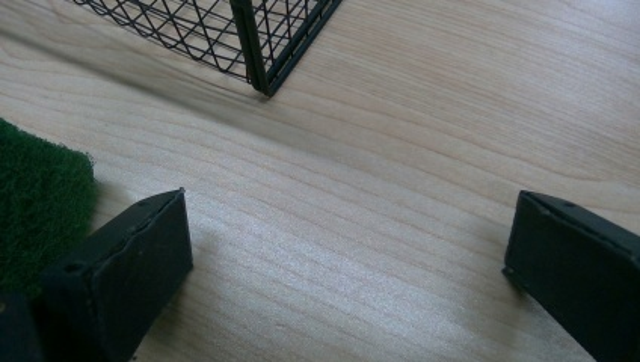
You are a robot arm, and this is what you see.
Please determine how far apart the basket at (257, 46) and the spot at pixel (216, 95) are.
3.3 centimetres
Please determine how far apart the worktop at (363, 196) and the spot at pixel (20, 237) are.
8.8 centimetres
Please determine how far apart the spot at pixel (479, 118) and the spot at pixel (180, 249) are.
10.8 centimetres
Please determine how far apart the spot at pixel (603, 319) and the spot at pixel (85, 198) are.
13.0 centimetres
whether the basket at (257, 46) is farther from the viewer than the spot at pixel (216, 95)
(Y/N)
N
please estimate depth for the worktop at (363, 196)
10.6 centimetres
